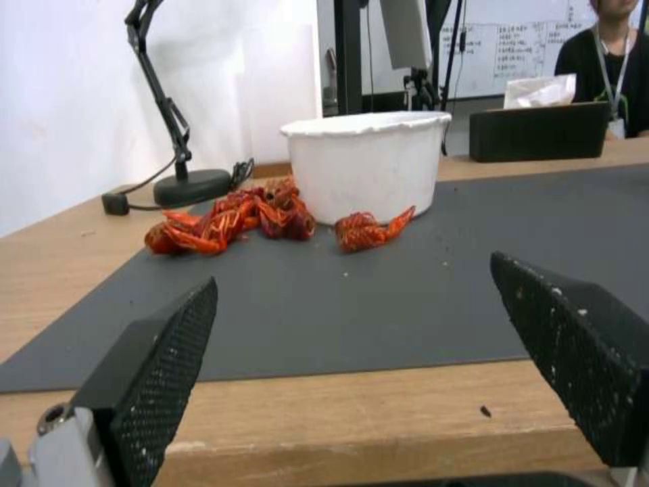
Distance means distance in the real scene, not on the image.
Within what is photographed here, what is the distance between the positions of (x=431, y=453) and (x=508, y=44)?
279.3cm

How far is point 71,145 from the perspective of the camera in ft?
2.491

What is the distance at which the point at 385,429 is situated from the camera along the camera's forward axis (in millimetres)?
160

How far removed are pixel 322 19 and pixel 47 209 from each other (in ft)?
6.965

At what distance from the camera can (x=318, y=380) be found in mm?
193

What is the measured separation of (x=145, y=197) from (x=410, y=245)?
0.553 meters

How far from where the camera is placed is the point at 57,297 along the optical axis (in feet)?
1.032

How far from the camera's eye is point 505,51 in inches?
92.29

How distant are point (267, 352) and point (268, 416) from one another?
1.86 inches

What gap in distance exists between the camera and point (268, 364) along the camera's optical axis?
0.678 feet

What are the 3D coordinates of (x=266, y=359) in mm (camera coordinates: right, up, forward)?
(-35, -54, 211)

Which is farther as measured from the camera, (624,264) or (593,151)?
(593,151)

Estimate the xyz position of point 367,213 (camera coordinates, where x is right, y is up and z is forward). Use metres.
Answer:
(0.049, 0.027, 0.347)

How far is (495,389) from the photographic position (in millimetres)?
174

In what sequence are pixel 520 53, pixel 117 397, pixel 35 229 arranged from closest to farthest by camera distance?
pixel 117 397 < pixel 35 229 < pixel 520 53

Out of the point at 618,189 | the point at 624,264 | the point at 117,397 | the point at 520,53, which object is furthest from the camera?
the point at 520,53

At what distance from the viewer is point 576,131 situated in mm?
617

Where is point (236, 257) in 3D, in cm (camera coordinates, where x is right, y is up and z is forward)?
(-8.9, -0.8, 35.1)

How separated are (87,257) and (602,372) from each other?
477 mm

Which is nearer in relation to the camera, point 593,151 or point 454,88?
point 593,151

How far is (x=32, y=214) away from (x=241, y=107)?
21.85 inches

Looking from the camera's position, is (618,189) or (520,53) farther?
(520,53)

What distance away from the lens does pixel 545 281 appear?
0.301 ft
